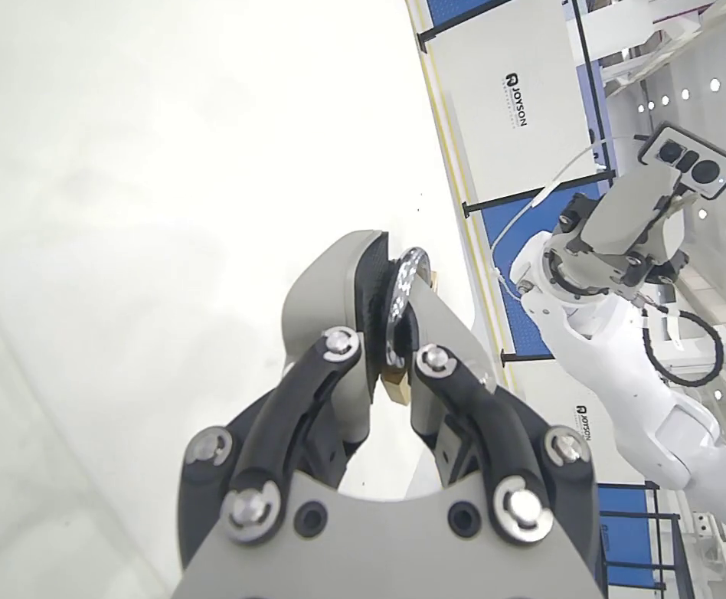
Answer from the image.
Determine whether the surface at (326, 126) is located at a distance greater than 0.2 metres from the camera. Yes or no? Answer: Yes
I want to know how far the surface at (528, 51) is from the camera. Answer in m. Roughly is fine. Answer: 2.47
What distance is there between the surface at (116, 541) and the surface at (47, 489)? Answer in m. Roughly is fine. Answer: 0.04
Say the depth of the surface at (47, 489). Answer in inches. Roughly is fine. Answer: 6
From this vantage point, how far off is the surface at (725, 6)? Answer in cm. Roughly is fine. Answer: 341
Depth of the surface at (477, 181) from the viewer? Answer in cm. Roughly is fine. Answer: 308
